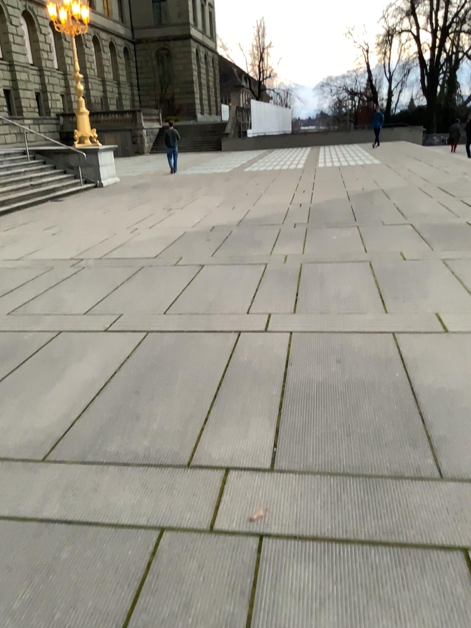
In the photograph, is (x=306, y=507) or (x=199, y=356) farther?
(x=199, y=356)

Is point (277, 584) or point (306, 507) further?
point (306, 507)

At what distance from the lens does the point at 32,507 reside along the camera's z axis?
2.22 meters

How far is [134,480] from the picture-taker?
237cm

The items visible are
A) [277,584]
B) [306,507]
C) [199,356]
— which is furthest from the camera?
[199,356]

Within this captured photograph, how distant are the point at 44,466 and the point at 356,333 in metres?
2.31

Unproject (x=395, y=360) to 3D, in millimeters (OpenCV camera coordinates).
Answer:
(1046, 349, 3389)

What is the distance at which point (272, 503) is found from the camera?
217cm

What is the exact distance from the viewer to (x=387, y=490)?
221cm

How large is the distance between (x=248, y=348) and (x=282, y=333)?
13.8 inches

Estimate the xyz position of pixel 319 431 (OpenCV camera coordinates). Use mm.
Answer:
(432, 637, 2658)

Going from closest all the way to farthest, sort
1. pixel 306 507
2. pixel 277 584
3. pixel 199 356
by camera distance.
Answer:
1. pixel 277 584
2. pixel 306 507
3. pixel 199 356

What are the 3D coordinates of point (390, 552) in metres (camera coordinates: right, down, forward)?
(0.57, 0.90, 1.90)

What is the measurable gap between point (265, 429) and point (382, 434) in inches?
23.4

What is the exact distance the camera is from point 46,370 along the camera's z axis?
11.7ft

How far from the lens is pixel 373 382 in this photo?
313cm

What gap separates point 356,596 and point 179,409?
1.46 meters

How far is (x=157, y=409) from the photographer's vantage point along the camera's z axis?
2.96 meters

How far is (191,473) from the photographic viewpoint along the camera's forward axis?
7.85ft

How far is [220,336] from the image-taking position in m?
3.95

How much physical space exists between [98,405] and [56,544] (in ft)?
3.61

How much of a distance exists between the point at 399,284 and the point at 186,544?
135 inches
